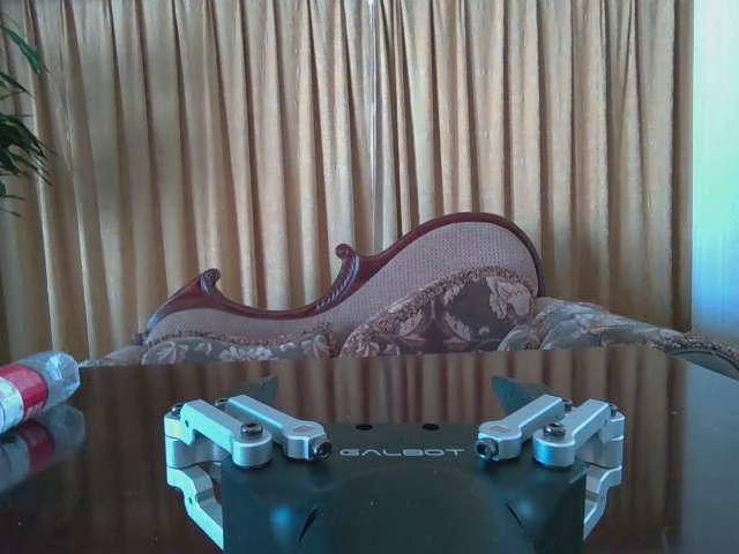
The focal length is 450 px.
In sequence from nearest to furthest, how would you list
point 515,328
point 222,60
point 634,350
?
1. point 634,350
2. point 515,328
3. point 222,60

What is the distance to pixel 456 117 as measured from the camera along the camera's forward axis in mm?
2366

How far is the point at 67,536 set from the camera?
0.292 metres

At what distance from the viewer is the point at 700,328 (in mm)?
1957

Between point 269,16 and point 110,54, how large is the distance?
0.850 meters

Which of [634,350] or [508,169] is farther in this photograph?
[508,169]

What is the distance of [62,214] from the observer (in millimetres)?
2388

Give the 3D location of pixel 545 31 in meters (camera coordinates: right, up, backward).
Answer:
(0.935, 1.291, -2.328)

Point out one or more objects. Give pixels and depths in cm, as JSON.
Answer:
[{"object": "bottle", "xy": [28, 388], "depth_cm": 46.5}]

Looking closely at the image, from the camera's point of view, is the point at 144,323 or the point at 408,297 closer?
the point at 408,297

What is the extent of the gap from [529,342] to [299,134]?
164.2 cm

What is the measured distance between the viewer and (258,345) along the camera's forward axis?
1671 millimetres

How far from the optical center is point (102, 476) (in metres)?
0.363

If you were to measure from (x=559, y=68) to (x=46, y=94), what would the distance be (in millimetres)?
2672

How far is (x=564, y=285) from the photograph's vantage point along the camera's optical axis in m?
2.418

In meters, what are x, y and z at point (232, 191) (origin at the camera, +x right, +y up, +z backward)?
(-0.700, 0.470, -2.380)

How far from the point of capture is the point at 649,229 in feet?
7.849

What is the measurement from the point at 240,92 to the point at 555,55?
1.647 metres
